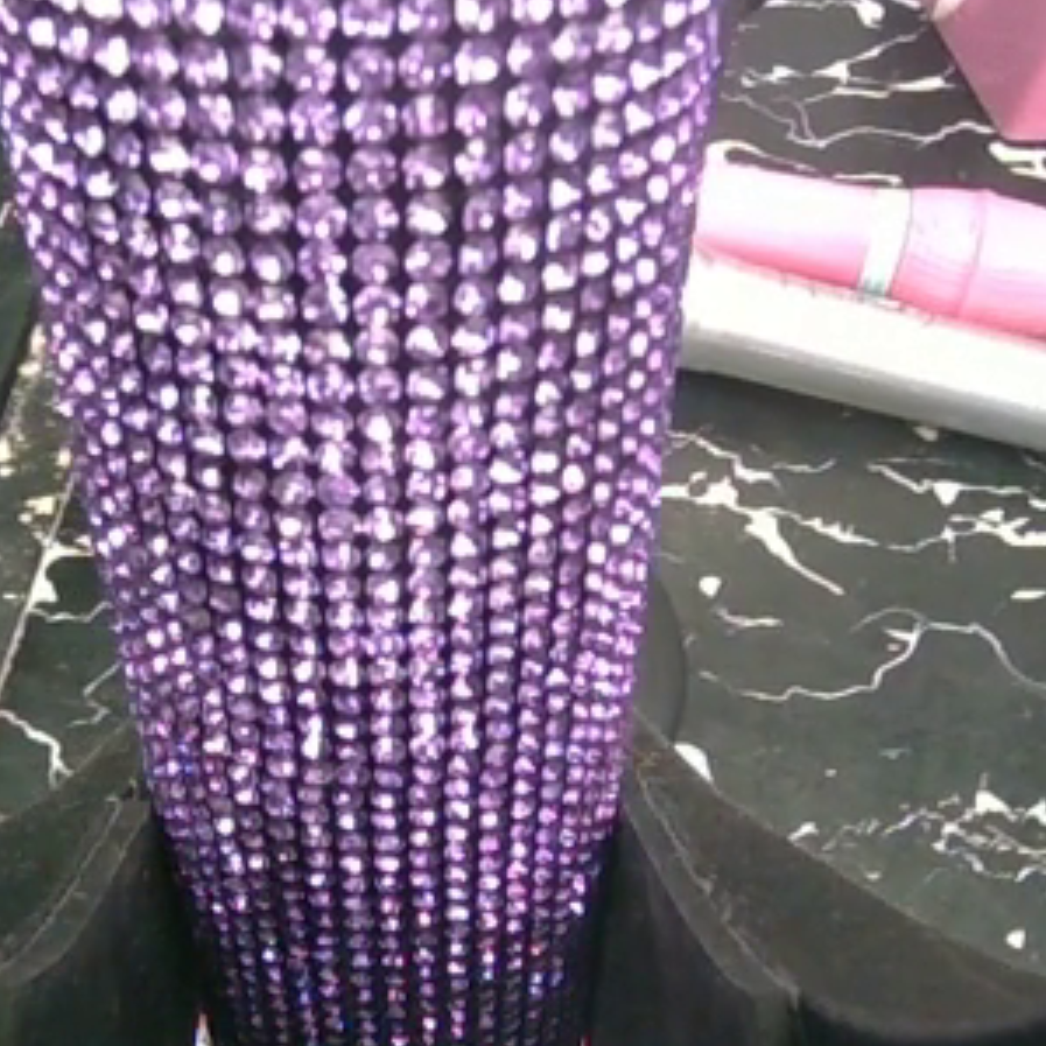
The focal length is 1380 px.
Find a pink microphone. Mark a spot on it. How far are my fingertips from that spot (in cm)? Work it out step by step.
Where the fingertips would meet: pixel (397, 721), depth: about 14.9 cm
Pink microphone: pixel (963, 253), depth: about 41.5 cm
Ahead = object depth - fingertip depth = 41.5 - 14.9 = 26.6 cm
Right of the fingertips: about 16.9 cm
Down from the fingertips: about -10.6 cm
Total distance = sqrt(ahead^2 + right^2 + down^2) = sqrt(26.6^2 + 16.9^2 + (-10.6)^2) = 33.2 cm
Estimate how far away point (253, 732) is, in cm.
8.3
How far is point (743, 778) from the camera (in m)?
0.38
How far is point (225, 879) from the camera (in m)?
0.10
